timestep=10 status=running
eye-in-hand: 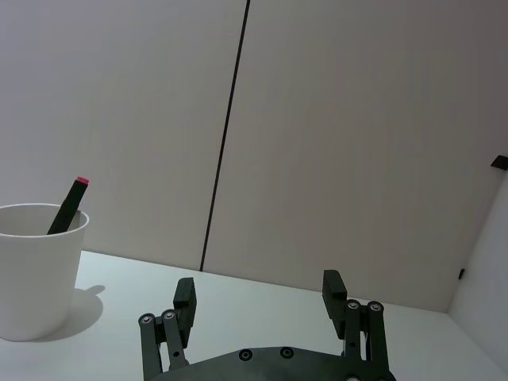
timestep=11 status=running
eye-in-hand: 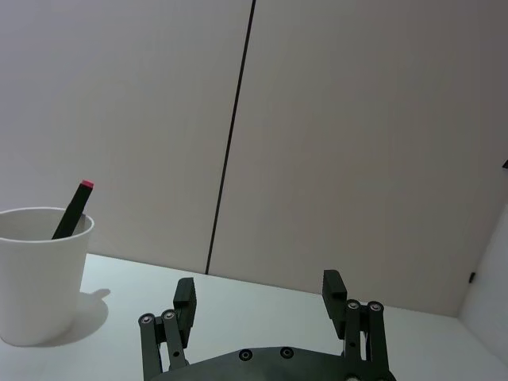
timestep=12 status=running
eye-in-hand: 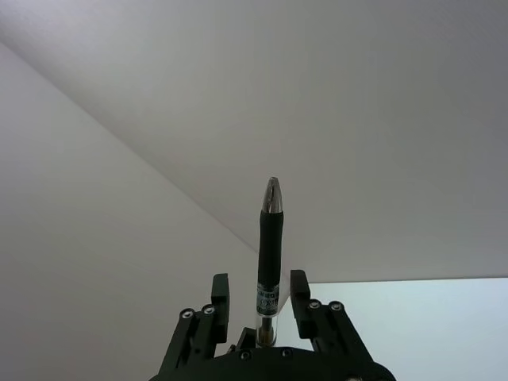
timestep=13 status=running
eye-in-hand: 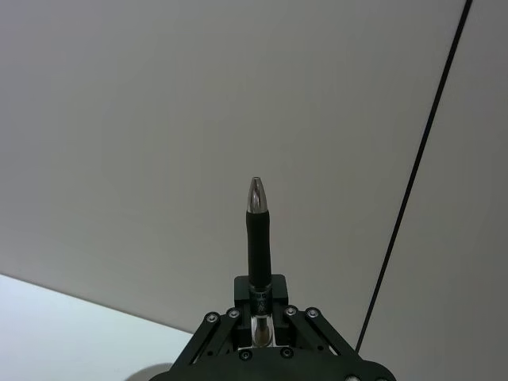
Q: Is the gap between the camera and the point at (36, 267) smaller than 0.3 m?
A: No.
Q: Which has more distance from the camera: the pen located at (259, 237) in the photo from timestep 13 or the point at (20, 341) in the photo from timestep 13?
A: The point at (20, 341) in the photo from timestep 13.
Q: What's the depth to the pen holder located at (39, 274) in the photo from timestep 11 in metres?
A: 0.277 m.
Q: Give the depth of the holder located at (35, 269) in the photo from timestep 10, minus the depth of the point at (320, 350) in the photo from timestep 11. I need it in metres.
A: -0.099 m.
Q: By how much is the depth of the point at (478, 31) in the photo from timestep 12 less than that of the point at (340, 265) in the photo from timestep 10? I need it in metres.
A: 0.294 m.
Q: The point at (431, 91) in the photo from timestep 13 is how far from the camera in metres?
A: 0.228 m.
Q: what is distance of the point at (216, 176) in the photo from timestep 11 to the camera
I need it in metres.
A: 0.456 m.
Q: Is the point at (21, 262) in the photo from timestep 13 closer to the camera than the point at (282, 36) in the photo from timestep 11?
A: No.
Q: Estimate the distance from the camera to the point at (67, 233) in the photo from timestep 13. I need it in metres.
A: 0.429 m.
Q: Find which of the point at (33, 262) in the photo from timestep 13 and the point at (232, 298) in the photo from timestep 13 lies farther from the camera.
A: The point at (33, 262) in the photo from timestep 13.
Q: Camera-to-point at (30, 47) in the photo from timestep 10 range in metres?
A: 0.401 m.
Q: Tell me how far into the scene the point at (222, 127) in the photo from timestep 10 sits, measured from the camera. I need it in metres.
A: 0.436 m.
